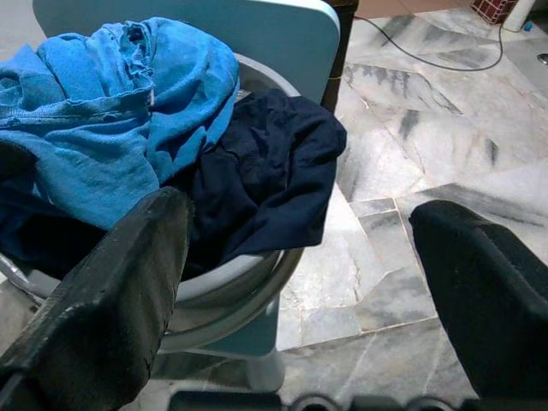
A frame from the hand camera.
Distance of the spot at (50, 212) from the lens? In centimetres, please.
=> 24.6 cm
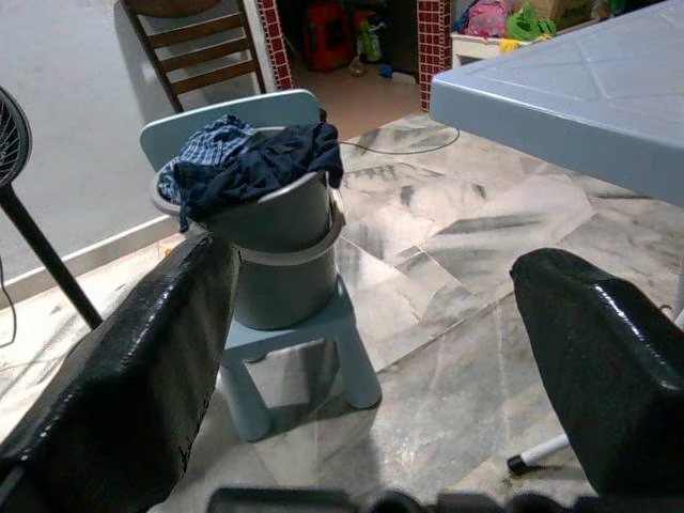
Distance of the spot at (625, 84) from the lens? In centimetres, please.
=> 37.8 cm
